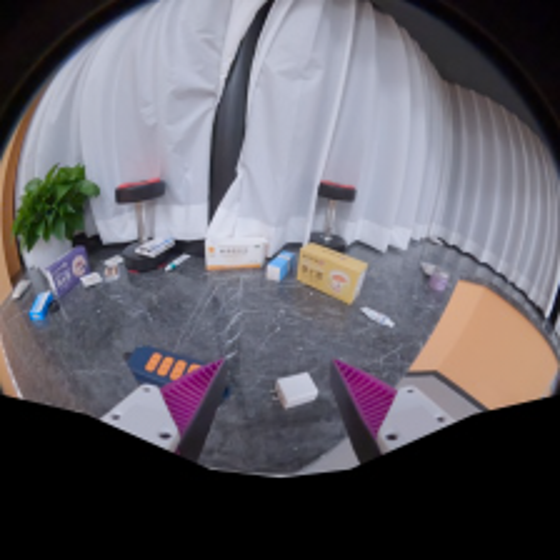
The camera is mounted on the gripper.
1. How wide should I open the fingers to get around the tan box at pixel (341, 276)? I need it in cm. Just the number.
9.7
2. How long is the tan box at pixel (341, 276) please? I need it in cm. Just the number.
17.8
